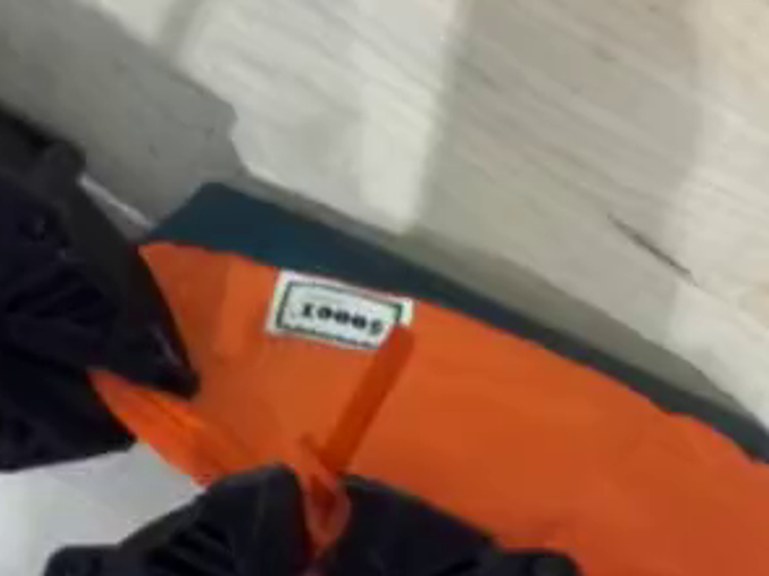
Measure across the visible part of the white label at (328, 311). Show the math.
True span ≈ 3.3 cm
Opposite edges: (271, 300), (394, 325)
Apparent span = √((394 - 271)² + (325 - 300)²) = 126 px
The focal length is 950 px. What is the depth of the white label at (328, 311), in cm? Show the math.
Depth = focal length · true span / apparent span = 950 · 3.3 / 126 = 24.9 cm
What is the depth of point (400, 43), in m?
0.27
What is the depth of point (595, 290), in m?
0.29
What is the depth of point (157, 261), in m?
0.26
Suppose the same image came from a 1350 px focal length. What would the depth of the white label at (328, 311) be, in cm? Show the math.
Depth = focal length · true span / apparent span = 1350 · 3.3 / 126 = 35.4 cm
